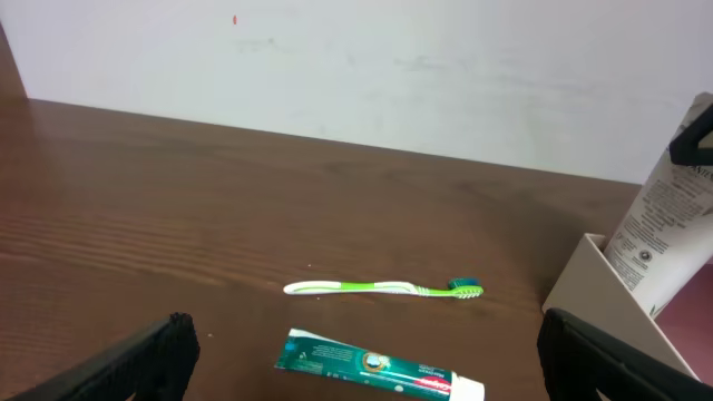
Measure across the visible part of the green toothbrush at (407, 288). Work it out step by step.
Physical size ≈ 18.8 cm
Endpoints: (284, 288), (481, 288)
Size in the image = 481 - 284 = 197 px
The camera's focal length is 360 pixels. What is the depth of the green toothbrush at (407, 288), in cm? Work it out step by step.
Depth = focal length × physical size / size in the image = 360 × 18.8 / 197 = 34.4 cm
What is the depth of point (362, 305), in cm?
31.9
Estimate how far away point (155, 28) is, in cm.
52.6
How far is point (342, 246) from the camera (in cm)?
38.4
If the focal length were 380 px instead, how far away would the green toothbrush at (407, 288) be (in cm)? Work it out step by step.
Depth = focal length × physical size / size in the image = 380 × 18.8 / 197 = 36.3 cm
